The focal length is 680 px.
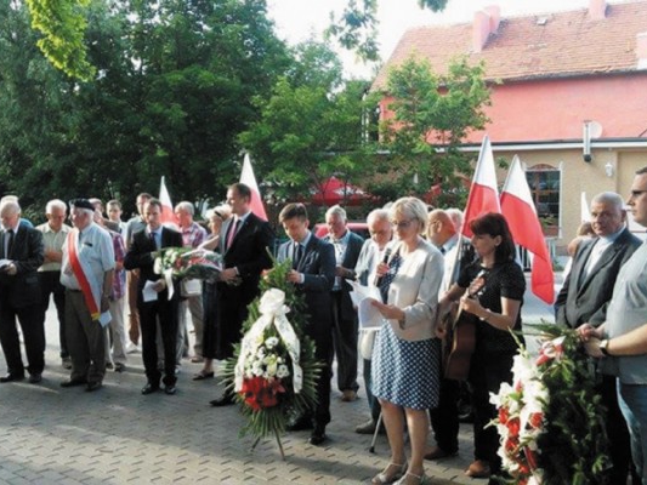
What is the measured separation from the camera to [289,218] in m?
5.74

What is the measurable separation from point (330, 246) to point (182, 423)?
211cm

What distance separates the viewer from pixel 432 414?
5.43m

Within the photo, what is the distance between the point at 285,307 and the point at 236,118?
18.3m

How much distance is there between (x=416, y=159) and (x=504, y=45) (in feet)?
51.3

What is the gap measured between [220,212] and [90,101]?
657 inches

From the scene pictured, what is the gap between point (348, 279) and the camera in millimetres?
6783

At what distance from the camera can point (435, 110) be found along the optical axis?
21.3m

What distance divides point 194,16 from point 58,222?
56.4 ft

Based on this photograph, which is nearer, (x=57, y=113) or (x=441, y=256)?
(x=441, y=256)

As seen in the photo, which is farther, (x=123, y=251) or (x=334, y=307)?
(x=123, y=251)

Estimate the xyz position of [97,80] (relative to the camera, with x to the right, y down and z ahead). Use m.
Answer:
(-7.66, -5.50, 23.00)

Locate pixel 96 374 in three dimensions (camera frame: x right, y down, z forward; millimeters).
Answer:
(-2452, 1423, 7322)

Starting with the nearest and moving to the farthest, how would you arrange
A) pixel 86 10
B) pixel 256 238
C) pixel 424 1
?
pixel 256 238, pixel 424 1, pixel 86 10

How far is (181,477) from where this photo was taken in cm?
491

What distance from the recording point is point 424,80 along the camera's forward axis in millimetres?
21972

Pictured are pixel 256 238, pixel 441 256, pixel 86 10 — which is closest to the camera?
pixel 441 256

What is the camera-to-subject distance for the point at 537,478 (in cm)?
370

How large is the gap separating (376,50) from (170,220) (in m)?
3.81

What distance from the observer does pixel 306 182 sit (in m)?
19.9

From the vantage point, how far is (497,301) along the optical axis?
15.0 ft

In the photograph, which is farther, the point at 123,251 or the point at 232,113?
the point at 232,113

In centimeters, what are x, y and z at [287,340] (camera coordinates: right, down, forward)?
(-27, 73, 513)
